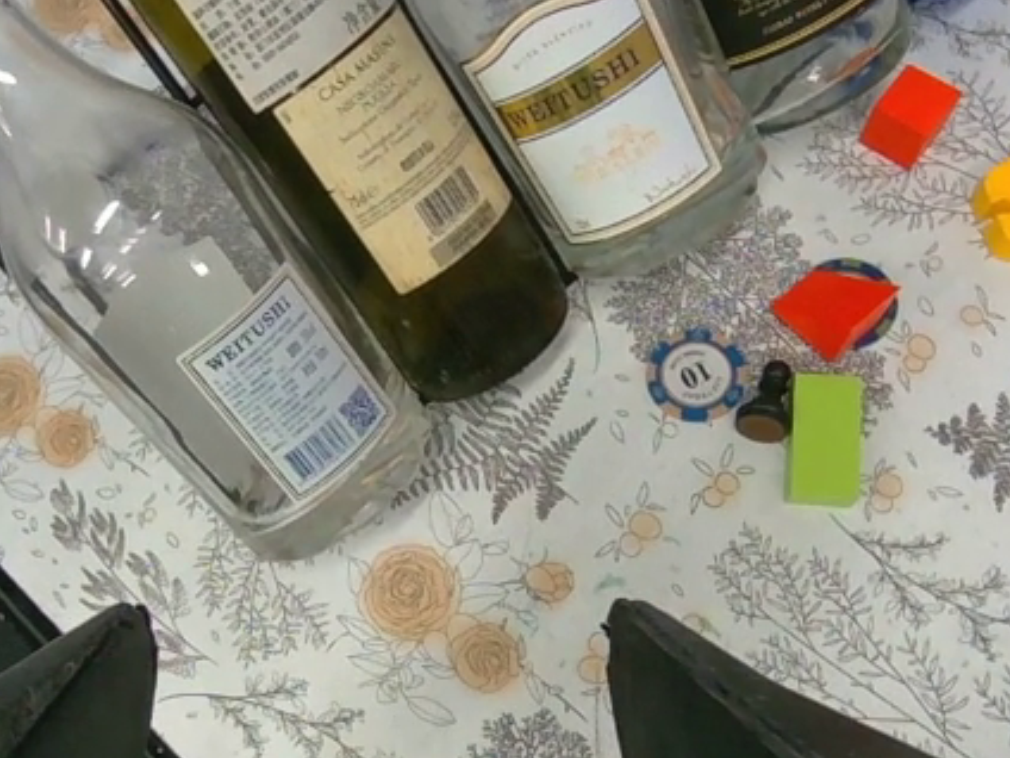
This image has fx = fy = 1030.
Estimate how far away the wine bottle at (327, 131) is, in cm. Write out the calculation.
Physical size ≈ 6.6 cm
Endpoints: (271, 173), (429, 57)
Size in pixels = √((429 - 271)² + (173 - 57)²) = 196 px
Distance = focal length × physical size / size in pixels = 1030 × 6.6 / 196 = 34.7 cm
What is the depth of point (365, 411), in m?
0.360
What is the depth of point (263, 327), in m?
0.335
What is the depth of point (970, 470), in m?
0.397
